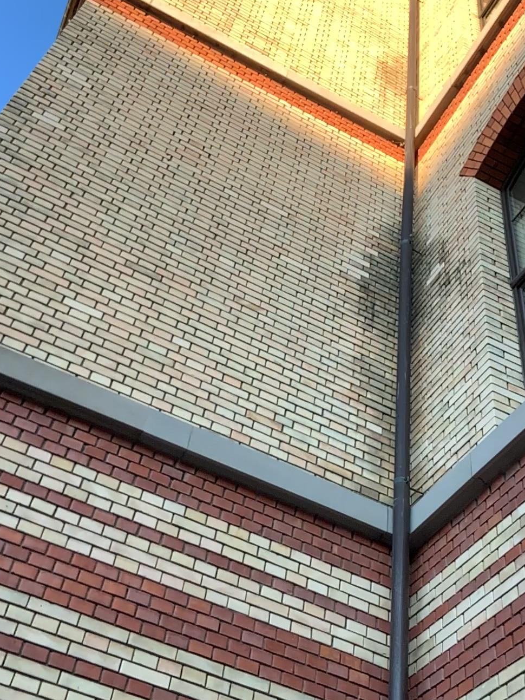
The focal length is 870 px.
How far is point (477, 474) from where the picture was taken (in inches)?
188

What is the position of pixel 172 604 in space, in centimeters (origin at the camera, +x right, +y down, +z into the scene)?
(-45, 127, 440)

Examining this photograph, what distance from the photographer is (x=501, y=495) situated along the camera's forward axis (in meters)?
4.57

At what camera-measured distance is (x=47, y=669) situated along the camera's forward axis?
3.92 meters

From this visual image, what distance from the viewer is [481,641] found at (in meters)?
4.19

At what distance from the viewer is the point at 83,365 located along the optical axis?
5.03 metres

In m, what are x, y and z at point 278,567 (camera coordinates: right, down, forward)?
(0.09, 1.19, 4.80)

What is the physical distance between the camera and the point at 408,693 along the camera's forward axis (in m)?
4.50

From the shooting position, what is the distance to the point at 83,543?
439 cm

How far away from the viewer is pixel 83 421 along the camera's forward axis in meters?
4.82

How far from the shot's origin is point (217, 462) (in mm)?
5000

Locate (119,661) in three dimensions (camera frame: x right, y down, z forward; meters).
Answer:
(-0.66, 1.44, 4.09)
